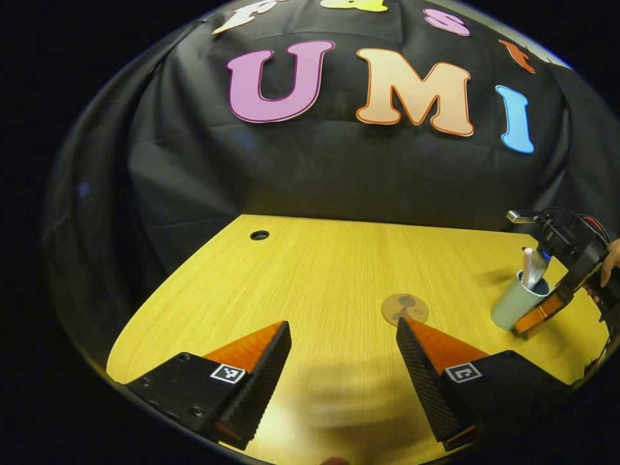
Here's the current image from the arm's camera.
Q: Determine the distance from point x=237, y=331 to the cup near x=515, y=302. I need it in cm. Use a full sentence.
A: A straight line from point x=237, y=331 to the cup near x=515, y=302 would be 46.0 centimetres long.
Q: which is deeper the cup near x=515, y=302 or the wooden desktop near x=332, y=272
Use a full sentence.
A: Of the two, the cup near x=515, y=302 and the wooden desktop near x=332, y=272, the farther is the wooden desktop.
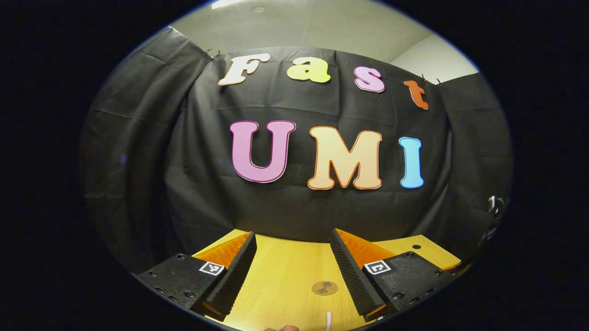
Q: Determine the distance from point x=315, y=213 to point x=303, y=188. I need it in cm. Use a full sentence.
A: A straight line from point x=315, y=213 to point x=303, y=188 would be 14.8 centimetres long.
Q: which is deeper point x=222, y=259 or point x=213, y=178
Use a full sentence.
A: Of the two, point x=222, y=259 and point x=213, y=178, the farther is point x=213, y=178.
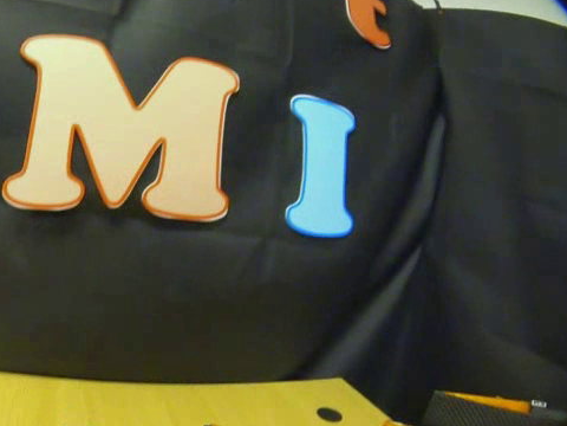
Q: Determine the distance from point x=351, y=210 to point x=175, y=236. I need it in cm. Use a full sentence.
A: A straight line from point x=351, y=210 to point x=175, y=236 would be 35.9 centimetres long.
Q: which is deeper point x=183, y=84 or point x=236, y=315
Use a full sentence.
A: Of the two, point x=183, y=84 and point x=236, y=315, the farther is point x=236, y=315.
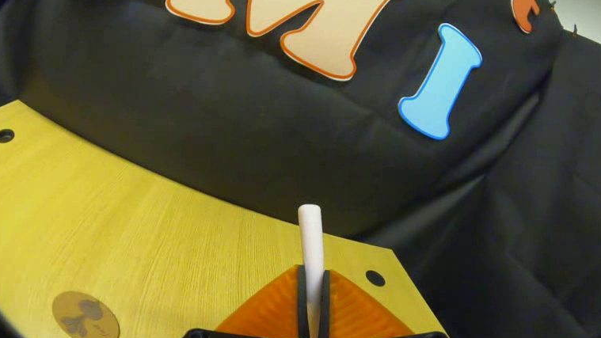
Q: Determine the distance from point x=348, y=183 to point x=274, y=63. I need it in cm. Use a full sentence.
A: A straight line from point x=348, y=183 to point x=274, y=63 would be 31.3 centimetres long.
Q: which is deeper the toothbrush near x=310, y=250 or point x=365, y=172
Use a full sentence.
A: Of the two, the toothbrush near x=310, y=250 and point x=365, y=172, the farther is point x=365, y=172.
